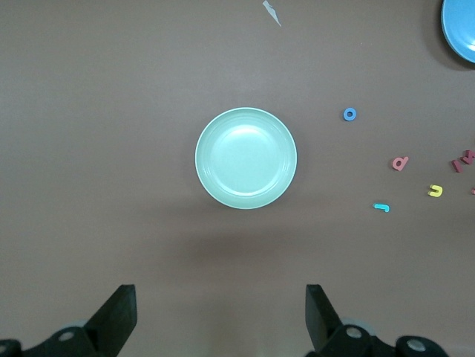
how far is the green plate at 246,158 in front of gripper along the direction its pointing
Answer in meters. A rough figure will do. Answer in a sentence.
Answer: I'd say 0.42 metres.
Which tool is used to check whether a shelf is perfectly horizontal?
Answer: A spirit level
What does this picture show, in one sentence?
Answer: It shows a plate, part of a blue dish and some small colourful character-shaped pieces on a grey-brown surface, with dark gripper parts at the bottom.
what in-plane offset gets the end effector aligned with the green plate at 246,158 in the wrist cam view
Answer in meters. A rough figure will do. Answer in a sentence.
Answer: Correction is 0.02 metres right and 0.07 metres up.
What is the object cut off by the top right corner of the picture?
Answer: It is a round blue dish, only partly in view.
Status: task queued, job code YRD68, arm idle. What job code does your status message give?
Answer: YRD68
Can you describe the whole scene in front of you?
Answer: I'm looking at a plain grey-brown surface with a pale green plate near the middle and part of a blue dish in the top right corner. Several small colourful pieces shaped like letters or numbers are scattered on the right side. Two dark gripper parts reach in from the bottom edge, and a small pale pointed piece lies near the top.
